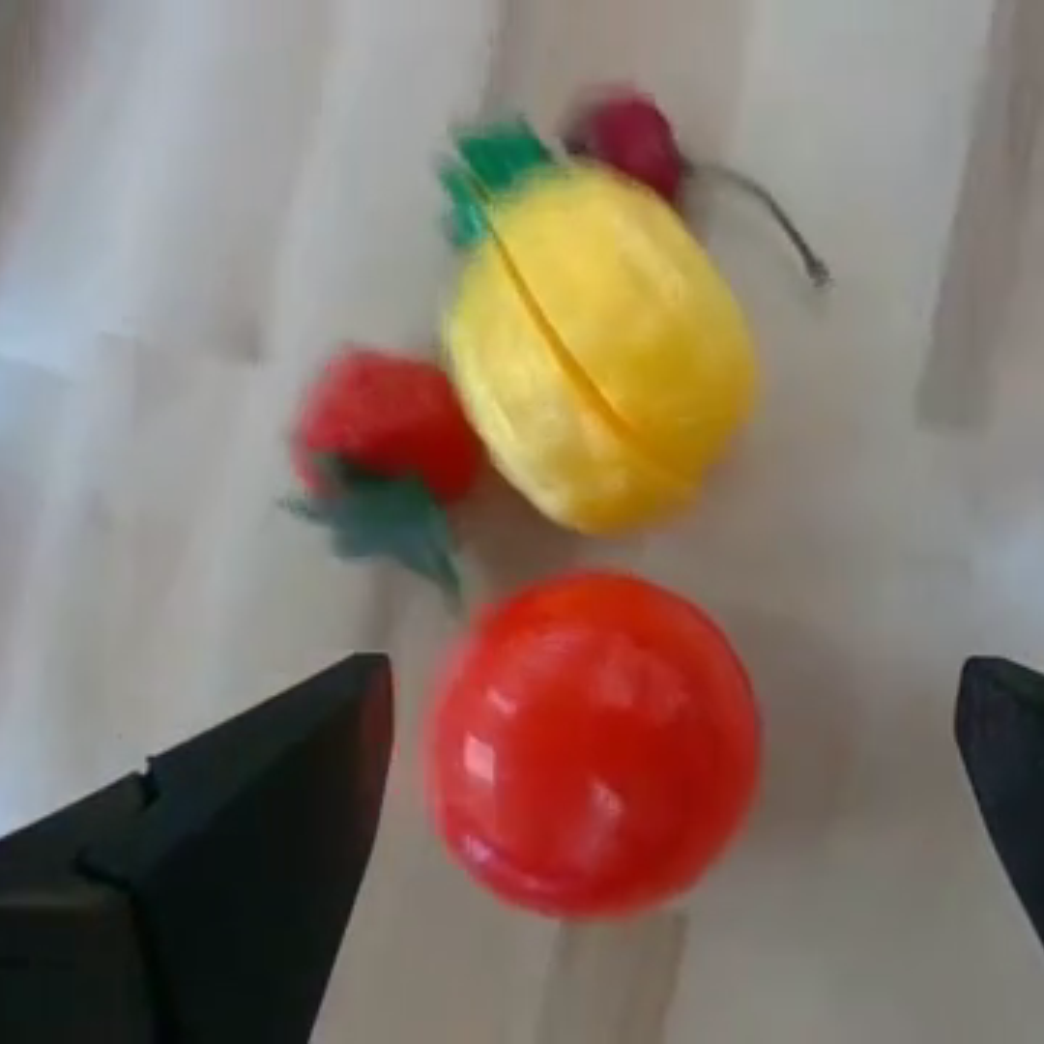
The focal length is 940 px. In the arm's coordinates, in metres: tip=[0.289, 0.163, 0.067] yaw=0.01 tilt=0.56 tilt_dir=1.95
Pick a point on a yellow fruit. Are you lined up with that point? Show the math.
Yellow fruit: pixel (601, 343)
Going straight down, the gripper lands at: (704, 695)
Offset right in the picture ≈ -0.013 m
Offset up in the picture ≈ 0.050 m
Picture right, in the arm's axes = (cos(yaw), sin(yaw)) = (cos(0.01), sin(0.01)) = (1.000, 0.010)
Picture up, in the arm's axes = (-sin(yaw), cos(yaw)) = (-0.010, 1.000)
Move = offset right × picture right + offset up × picture up = -0.013 × (1.000, 0.010) + 0.050 × (-0.010, 1.000) = (-0.013, 0.050) m
Target = tip + move = (0.289, 0.163) + (-0.013, 0.050) = (0.276, 0.213) m
Distance to move = √((-0.013)² + 0.050²) = 0.052 m
Lined up (within 0.02 m)? 0.052 ≥ 0.02, so no
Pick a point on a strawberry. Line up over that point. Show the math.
Strawberry: pixel (384, 430)
Going straight down, the gripper lands at: (704, 695)
Offset right in the picture ≈ -0.056 m
Offset up in the picture ≈ 0.045 m
Picture right, in the arm's axes = (cos(yaw), sin(yaw)) = (cos(0.01), sin(0.01)) = (1.000, 0.010)
Picture up, in the arm's axes = (-sin(yaw), cos(yaw)) = (-0.010, 1.000)
Move = offset right × picture right + offset up × picture up = -0.056 × (1.000, 0.010) + 0.045 × (-0.010, 1.000) = (-0.056, 0.044) m
Target = tip + move = (0.289, 0.163) + (-0.056, 0.044) = (0.233, 0.207) m
Distance to move = √((-0.056)² + 0.044²) = 0.071 m
Lined up before moving (within 0.02 m)? 0.071 ≥ 0.02, so no
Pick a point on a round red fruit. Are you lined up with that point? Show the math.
Round red fruit: pixel (593, 743)
Going straight down, the gripper lands at: (704, 695)
Offset right in the picture ≈ -0.015 m
Offset up in the picture ≈ -0.007 m
Picture right, in the arm's axes = (cos(yaw), sin(yaw)) = (cos(0.01), sin(0.01)) = (1.000, 0.010)
Picture up, in the arm's axes = (-sin(yaw), cos(yaw)) = (-0.010, 1.000)
Move = offset right × picture right + offset up × picture up = -0.015 × (1.000, 0.010) + (-0.007) × (-0.010, 1.000) = (-0.015, -0.007) m
Target = tip + move = (0.289, 0.163) + (-0.015, -0.007) = (0.274, 0.156) m
Distance to move = √((-0.015)² + (-0.007)²) = 0.017 m
Lined up (within 0.02 m)? 0.017 < 0.02, so yes
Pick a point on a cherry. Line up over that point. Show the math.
Cherry: pixel (630, 137)
Going straight down, the gripper lands at: (704, 695)
Offset right in the picture ≈ -0.014 m
Offset up in the picture ≈ 0.100 m
Picture right, in the arm's axes = (cos(yaw), sin(yaw)) = (cos(0.01), sin(0.01)) = (1.000, 0.010)
Picture up, in the arm's axes = (-sin(yaw), cos(yaw)) = (-0.010, 1.000)
Move = offset right × picture right + offset up × picture up = -0.014 × (1.000, 0.010) + 0.100 × (-0.010, 1.000) = (-0.015, 0.100) m
Target = tip + move = (0.289, 0.163) + (-0.015, 0.100) = (0.274, 0.263) m
Distance to move = √((-0.015)² + 0.100²) = 0.101 m
Lined up before moving (within 0.02 m)? 0.101 ≥ 0.02, so no
